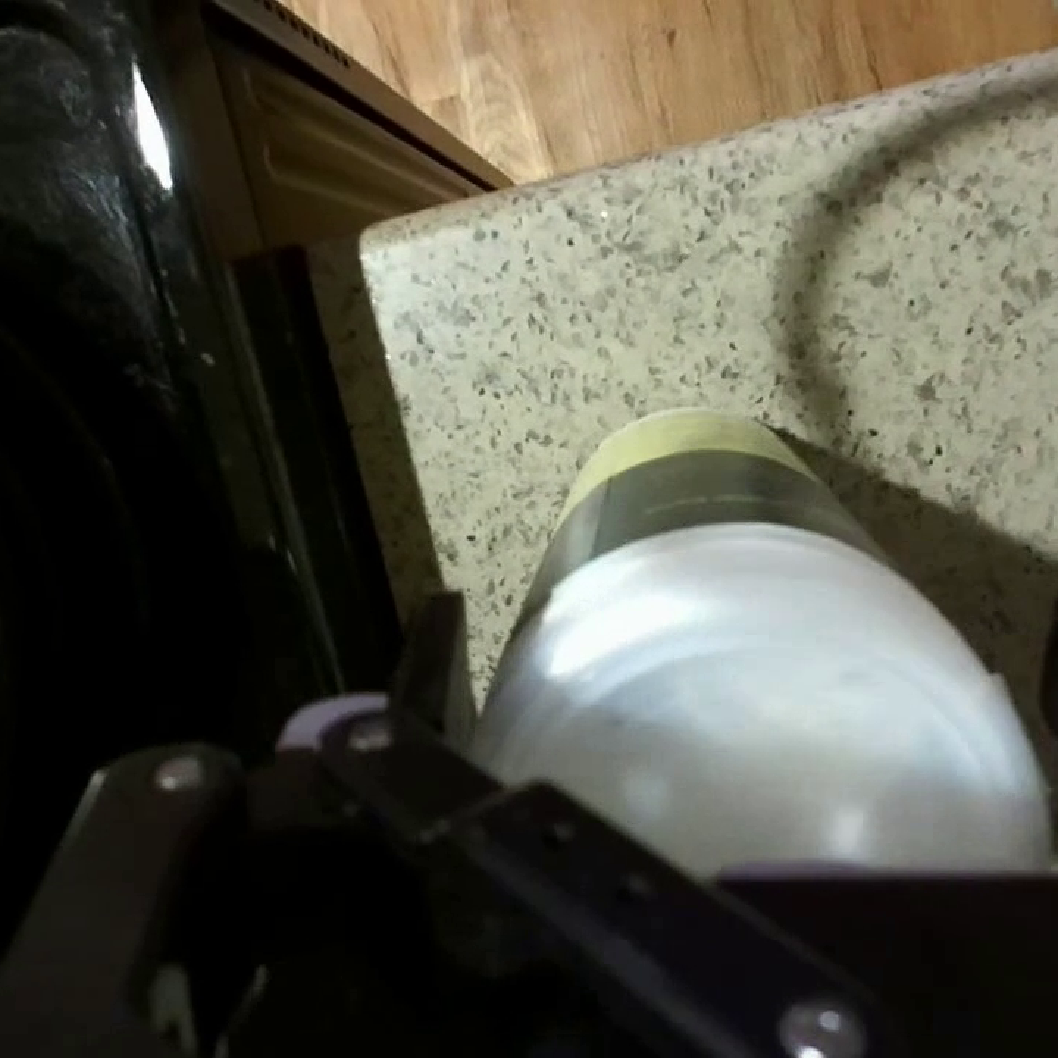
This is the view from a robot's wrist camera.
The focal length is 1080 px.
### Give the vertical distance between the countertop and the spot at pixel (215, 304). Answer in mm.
Relative to the countertop, the height of the spot at pixel (215, 304) is 52 mm.

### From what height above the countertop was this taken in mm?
The camera is 351 mm above the countertop.

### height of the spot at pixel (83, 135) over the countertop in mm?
Relative to the countertop, the height of the spot at pixel (83, 135) is 53 mm.

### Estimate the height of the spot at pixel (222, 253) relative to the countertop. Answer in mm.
Measured up from the countertop, the spot at pixel (222, 253) is at 48 mm.

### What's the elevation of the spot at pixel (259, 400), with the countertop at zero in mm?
The spot at pixel (259, 400) is 46 mm above the countertop.

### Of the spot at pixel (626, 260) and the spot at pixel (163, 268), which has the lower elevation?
The one that's lower is the spot at pixel (626, 260).

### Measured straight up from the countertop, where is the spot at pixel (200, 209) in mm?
Measured up from the countertop, the spot at pixel (200, 209) is at 51 mm.

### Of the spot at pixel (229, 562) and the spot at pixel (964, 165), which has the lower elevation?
Of the spot at pixel (229, 562) and the spot at pixel (964, 165), the spot at pixel (964, 165) is lower.

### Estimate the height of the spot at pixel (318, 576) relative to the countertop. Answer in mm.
Relative to the countertop, the height of the spot at pixel (318, 576) is 42 mm.

